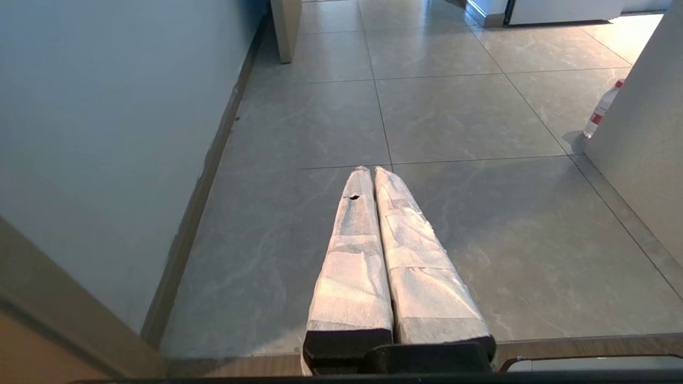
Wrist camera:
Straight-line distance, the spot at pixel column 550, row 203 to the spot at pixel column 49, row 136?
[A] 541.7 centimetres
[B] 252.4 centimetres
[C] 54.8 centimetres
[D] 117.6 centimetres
D
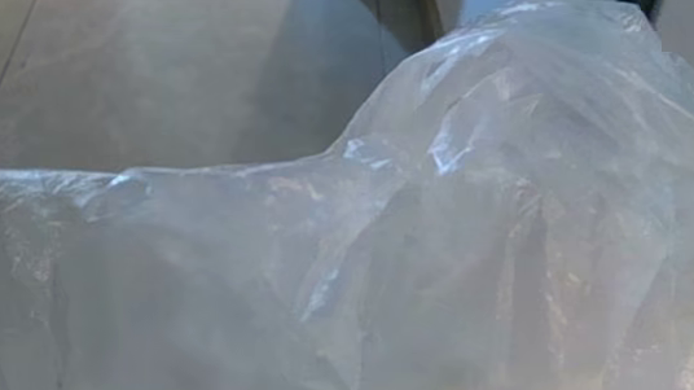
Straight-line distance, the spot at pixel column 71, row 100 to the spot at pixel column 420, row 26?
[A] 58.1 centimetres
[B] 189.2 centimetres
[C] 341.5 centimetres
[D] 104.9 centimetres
A
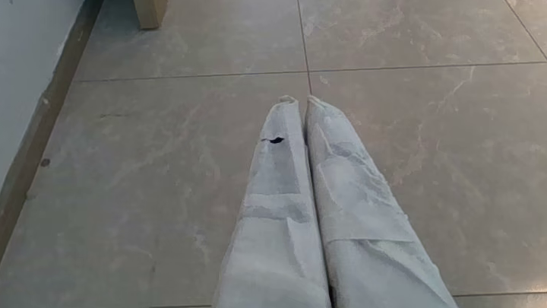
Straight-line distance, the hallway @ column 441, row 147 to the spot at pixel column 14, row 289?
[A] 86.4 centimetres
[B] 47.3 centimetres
A
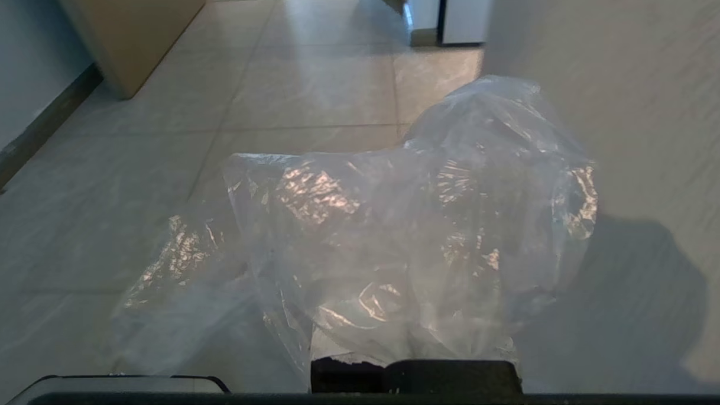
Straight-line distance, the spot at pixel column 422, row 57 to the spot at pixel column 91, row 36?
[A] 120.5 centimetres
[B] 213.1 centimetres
A
